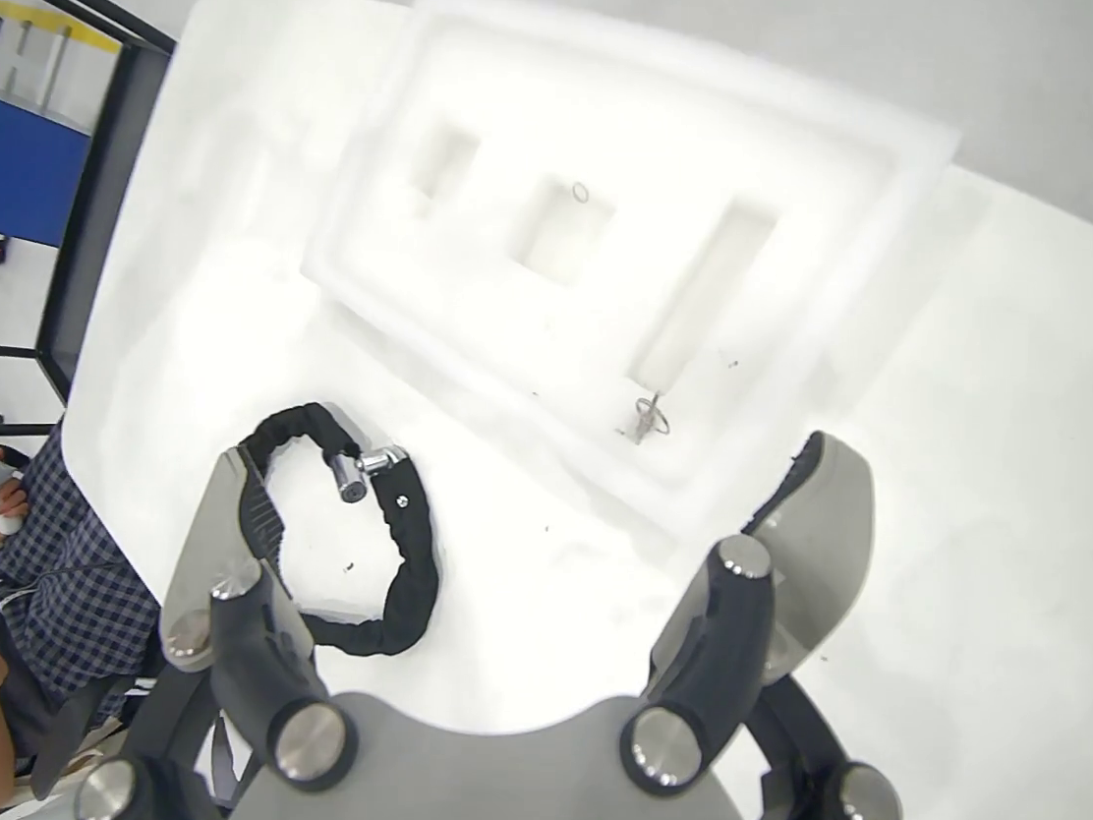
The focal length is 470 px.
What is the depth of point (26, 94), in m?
1.982
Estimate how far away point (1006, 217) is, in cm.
19.0
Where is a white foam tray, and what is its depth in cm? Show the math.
Pixel: (583, 213)
Opposite edges: (482, 403), (705, 43)
Apparent size = sqrt((705 - 482)^2 + (403 - 43)^2) = 423 px
Physical size ≈ 21.1 cm
Distance = focal length * physical size / apparent size = 470 * 21.1 / 423 = 23.4 cm
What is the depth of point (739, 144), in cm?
21.4
